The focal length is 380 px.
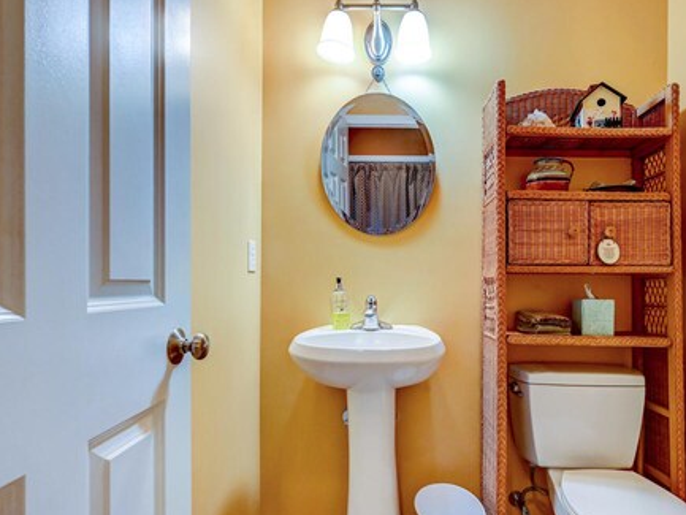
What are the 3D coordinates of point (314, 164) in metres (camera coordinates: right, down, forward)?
(-0.10, -0.38, 1.64)

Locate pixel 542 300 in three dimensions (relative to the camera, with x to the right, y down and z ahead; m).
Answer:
(0.82, 0.18, 1.44)

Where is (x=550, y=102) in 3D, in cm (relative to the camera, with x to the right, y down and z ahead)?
(85, -62, 147)

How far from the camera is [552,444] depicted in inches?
48.1

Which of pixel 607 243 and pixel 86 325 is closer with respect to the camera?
pixel 86 325

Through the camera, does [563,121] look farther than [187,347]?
Yes

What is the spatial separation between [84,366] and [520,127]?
1356 millimetres

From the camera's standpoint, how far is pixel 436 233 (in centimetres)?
154

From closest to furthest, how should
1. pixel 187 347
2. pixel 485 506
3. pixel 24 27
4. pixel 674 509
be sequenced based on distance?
1. pixel 24 27
2. pixel 187 347
3. pixel 674 509
4. pixel 485 506

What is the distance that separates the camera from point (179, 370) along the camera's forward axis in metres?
0.78

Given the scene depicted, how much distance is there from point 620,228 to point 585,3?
0.98 m

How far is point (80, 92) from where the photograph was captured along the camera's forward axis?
56cm

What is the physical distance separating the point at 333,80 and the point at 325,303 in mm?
912

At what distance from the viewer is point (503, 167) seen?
126cm

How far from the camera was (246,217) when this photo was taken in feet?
4.90

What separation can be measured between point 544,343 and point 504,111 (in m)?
0.81

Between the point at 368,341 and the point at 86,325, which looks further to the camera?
the point at 368,341

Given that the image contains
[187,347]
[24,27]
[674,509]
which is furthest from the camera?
[674,509]

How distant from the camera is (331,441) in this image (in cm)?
155

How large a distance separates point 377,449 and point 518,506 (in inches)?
26.4

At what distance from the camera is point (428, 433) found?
149cm

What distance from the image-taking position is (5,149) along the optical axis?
0.46 metres

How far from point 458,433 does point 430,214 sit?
2.94 feet
